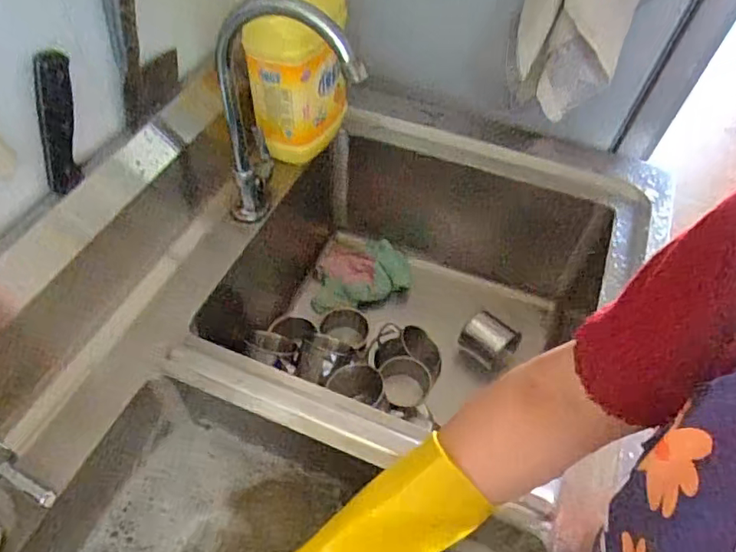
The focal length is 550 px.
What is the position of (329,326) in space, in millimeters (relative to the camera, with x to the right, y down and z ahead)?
(-62, 81, 880)

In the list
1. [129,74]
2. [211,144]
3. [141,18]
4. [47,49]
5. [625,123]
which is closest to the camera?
[47,49]

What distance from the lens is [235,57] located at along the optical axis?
0.691 meters

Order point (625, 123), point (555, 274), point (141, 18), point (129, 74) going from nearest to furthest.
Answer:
point (129, 74) → point (141, 18) → point (625, 123) → point (555, 274)

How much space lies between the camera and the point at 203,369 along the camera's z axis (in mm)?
574

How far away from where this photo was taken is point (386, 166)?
35.73 inches

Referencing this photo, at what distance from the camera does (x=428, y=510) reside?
434 mm

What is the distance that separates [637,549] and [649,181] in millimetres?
599

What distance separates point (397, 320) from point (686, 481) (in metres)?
0.659

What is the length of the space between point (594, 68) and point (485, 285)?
38.3 centimetres

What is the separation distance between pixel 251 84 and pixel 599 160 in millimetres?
499

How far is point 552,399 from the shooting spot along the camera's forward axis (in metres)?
0.406

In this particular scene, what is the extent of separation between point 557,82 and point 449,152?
0.177 meters

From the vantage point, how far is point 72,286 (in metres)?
0.720

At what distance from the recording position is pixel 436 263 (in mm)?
1003

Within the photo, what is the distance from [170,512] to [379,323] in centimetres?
42.2

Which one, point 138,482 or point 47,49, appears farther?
point 138,482

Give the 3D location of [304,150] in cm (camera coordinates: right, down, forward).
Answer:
(-9.2, -18.2, 79.7)

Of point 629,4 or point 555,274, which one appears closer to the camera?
point 629,4

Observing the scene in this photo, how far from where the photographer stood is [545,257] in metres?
0.890

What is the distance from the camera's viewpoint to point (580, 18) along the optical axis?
704 millimetres

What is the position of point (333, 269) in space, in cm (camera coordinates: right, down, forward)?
(-6.1, -1.2, 98.1)

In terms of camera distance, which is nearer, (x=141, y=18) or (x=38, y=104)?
(x=38, y=104)
